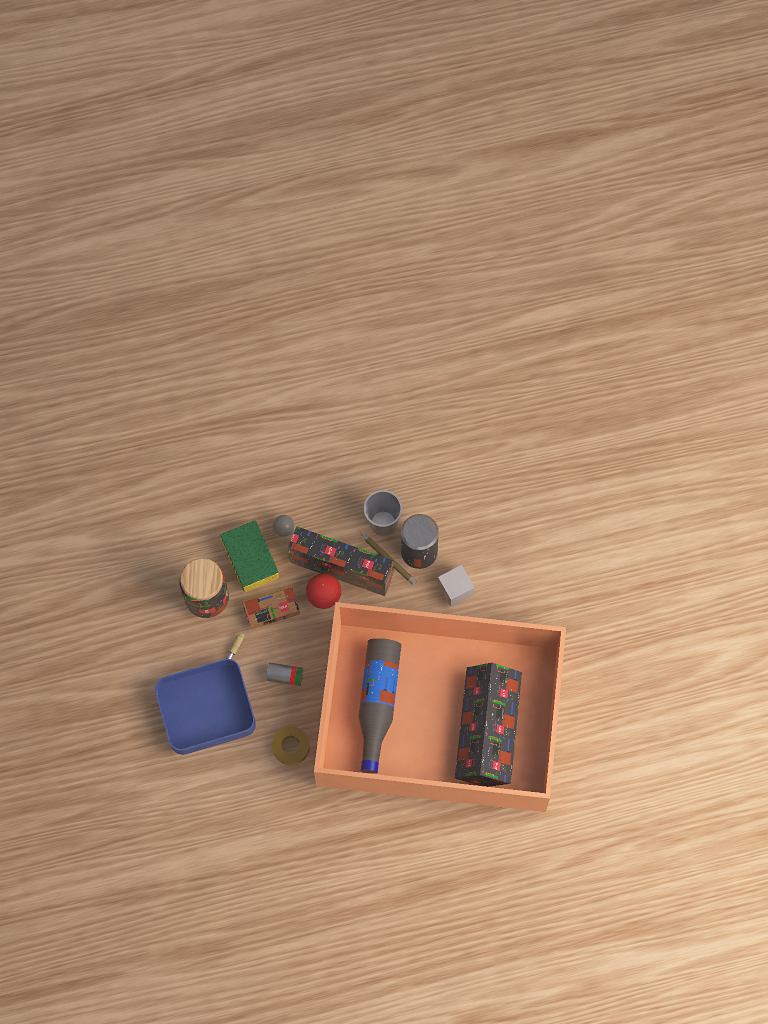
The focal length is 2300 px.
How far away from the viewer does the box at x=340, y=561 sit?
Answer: 4.03 m
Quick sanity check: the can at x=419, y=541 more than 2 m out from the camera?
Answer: Yes
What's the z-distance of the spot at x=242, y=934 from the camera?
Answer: 3.92 m
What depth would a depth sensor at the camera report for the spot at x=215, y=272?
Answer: 4.31 m
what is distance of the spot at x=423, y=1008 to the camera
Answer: 3.88 m
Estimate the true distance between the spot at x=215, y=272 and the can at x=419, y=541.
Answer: 0.69 m
